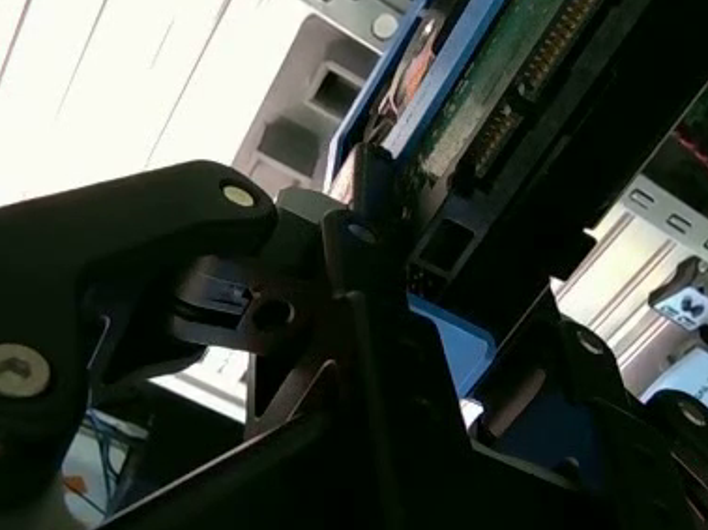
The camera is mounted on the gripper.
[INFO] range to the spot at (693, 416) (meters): 0.116
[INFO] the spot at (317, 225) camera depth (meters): 0.123
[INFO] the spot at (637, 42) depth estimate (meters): 0.109
